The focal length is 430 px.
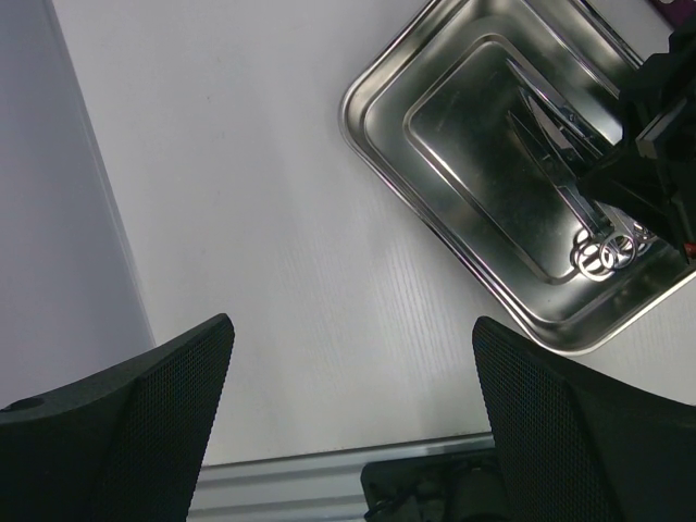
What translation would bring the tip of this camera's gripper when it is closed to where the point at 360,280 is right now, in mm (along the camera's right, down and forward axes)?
(5, -8, 196)

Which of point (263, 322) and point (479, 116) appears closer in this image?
point (479, 116)

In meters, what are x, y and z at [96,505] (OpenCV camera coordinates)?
(-0.045, 0.042, 0.072)

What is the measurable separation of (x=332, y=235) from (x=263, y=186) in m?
0.070

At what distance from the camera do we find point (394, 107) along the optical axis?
1.037 ft

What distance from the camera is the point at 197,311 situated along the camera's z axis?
383 mm

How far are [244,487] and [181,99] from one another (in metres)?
0.357

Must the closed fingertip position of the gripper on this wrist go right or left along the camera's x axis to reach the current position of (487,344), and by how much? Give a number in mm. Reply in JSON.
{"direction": "right", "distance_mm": 42}

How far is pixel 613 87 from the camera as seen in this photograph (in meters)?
0.282

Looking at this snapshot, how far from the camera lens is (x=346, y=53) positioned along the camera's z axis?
1.042ft

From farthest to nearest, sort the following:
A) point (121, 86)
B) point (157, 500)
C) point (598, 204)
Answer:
point (121, 86) → point (598, 204) → point (157, 500)

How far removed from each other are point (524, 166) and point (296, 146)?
174mm

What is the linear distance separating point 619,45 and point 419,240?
6.90 inches

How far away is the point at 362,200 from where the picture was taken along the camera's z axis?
13.15 inches

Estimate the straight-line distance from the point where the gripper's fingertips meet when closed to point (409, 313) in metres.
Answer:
0.199

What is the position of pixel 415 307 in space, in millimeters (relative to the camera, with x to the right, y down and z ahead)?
(48, 34, 340)

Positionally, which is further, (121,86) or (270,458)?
(270,458)

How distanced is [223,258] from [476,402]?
0.802 ft

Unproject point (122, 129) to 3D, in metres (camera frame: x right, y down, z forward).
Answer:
(-0.204, -0.117, 0.368)

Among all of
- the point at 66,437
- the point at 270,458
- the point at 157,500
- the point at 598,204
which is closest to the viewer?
the point at 66,437

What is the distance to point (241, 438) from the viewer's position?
396 millimetres

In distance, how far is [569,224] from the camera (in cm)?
30.5

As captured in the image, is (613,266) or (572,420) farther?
(613,266)

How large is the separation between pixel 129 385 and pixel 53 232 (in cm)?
36.7

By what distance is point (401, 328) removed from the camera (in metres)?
0.345

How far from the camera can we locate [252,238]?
1.178 feet

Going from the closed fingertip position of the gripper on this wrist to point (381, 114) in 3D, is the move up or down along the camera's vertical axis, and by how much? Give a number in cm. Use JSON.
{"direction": "up", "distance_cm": 13.3}
